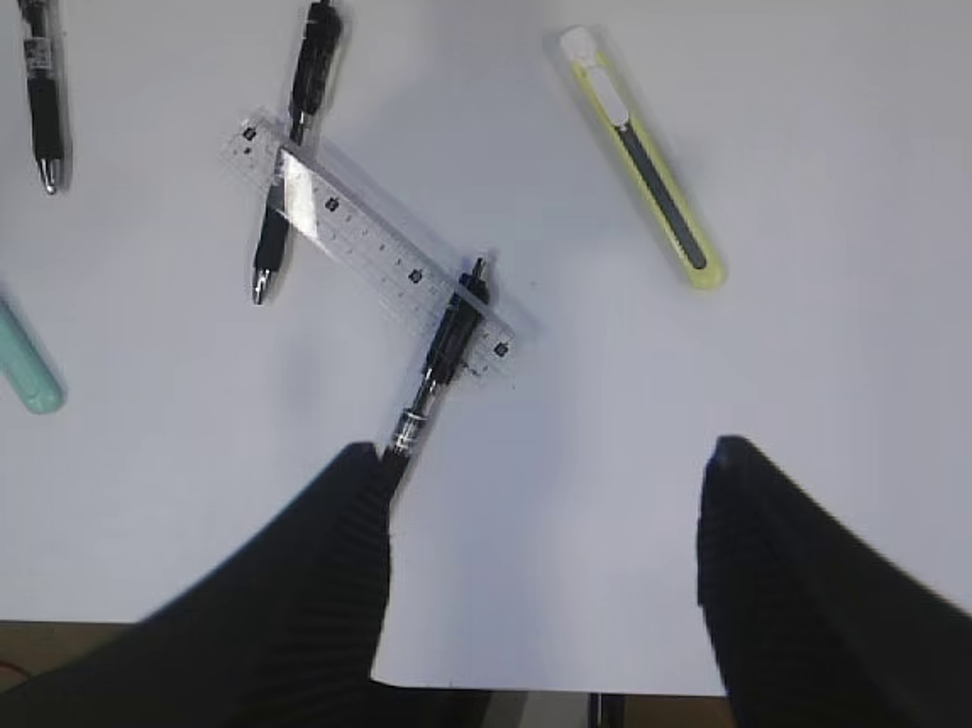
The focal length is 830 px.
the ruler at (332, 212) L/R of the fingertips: Left.
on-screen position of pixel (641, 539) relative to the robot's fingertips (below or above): Below.
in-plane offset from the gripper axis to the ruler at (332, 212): Left: 86 mm, down: 49 mm.
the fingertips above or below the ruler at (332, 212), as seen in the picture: Below.
